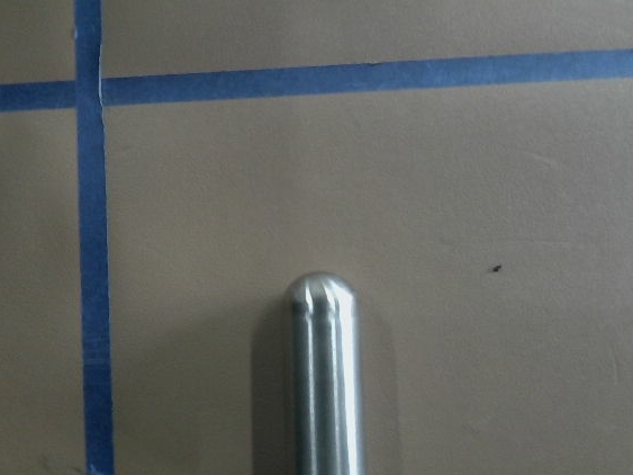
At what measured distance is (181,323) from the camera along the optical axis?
0.176 meters

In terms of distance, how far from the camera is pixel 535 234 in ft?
0.578

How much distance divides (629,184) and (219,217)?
5.40 inches

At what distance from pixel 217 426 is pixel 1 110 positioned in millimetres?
133

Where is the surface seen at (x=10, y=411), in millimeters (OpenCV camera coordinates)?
(-105, 60, 177)

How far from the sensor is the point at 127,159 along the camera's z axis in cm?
17.8

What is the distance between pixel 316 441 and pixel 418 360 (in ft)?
0.139

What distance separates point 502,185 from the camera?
0.580 ft

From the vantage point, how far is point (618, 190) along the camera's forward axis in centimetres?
17.6

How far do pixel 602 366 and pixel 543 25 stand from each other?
0.379 ft

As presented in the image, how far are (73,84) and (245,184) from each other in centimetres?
7.0

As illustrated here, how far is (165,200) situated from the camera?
7.00 inches

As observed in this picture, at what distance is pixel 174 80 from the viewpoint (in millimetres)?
179

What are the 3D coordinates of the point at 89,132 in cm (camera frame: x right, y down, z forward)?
(-7.9, -3.7, 17.9)

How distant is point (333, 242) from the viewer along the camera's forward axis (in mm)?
177

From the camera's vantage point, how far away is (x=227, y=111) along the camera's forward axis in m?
0.178

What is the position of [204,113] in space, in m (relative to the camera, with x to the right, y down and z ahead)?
(-0.039, -0.043, 0.179)

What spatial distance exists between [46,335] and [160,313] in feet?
0.132
